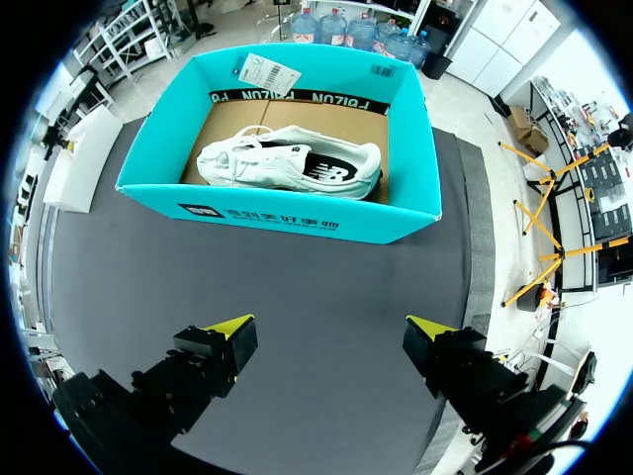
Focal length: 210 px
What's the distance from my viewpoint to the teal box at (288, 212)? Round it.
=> 0.22 m
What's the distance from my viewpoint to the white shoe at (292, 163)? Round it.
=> 0.23 m
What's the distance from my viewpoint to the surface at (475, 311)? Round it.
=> 0.33 m
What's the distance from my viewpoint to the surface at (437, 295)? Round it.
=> 0.33 m
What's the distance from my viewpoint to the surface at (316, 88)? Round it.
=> 0.32 m
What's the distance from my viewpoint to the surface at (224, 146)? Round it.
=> 0.24 m
